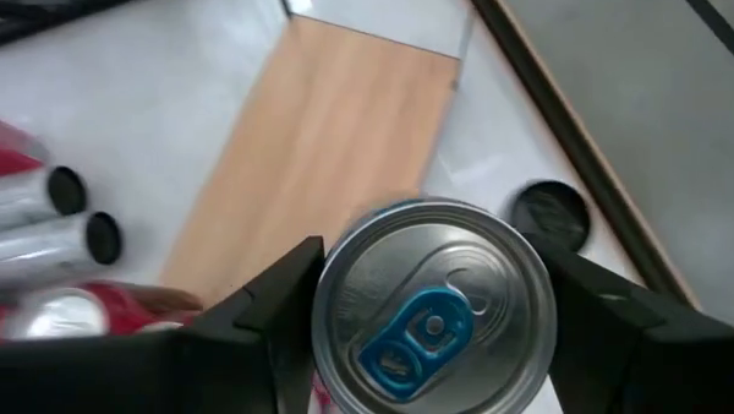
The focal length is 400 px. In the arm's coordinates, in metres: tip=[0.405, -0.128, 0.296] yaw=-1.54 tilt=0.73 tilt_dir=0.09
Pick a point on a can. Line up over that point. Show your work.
Can: pixel (436, 317)
Where the gripper would land: (427, 261)
Error right in the image ≈ 0.001 m
Error up in the image ≈ -0.016 m
Image right, in the arm's axes = (cos(yaw), sin(yaw)) = (cos(-1.54), sin(-1.54)) = (0.031, -1.000)
Image up, in the arm's axes = (-sin(yaw), cos(yaw)) = (1.000, 0.031)
Move = error right × image right + error up × image up = 0.001 × (0.031, -1.000) + (-0.016) × (1.000, 0.031) = (-0.016, -0.001) m
New position = tip + move = (0.405, -0.128) + (-0.016, -0.001) = (0.389, -0.129) m
Distance to move = √((-0.016)² + (-0.001)²) = 0.016 m
Lined up before the move (within 0.02 m)? 0.016 < 0.02, so yes
